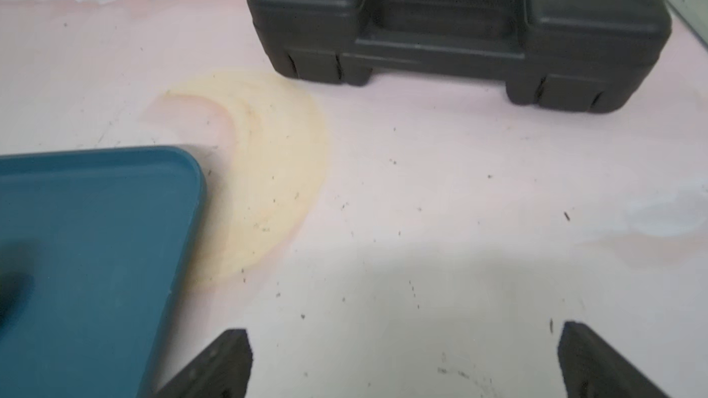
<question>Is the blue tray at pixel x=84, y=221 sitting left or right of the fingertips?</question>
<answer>Left</answer>
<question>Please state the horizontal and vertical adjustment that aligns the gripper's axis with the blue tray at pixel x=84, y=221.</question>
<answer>167 millimeters left, 22 millimeters down</answer>
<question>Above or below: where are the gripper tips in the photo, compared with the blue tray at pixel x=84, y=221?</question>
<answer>Below</answer>
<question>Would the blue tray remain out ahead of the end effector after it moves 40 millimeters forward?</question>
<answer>Yes</answer>
